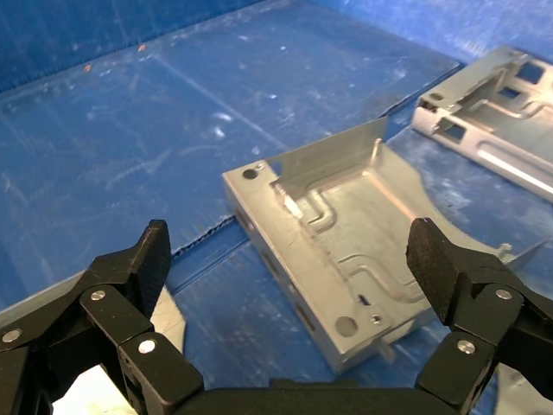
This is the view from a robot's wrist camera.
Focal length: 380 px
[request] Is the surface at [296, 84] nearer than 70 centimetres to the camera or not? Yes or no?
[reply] Yes
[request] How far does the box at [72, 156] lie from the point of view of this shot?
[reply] 24.8 centimetres
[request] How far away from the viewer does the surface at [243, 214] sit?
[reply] 18.9 centimetres
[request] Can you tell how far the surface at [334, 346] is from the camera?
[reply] 13.6 centimetres
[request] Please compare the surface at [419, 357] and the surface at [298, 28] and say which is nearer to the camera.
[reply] The surface at [419, 357]
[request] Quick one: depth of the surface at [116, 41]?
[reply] 34.1 centimetres
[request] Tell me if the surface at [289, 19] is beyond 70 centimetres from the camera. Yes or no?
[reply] No
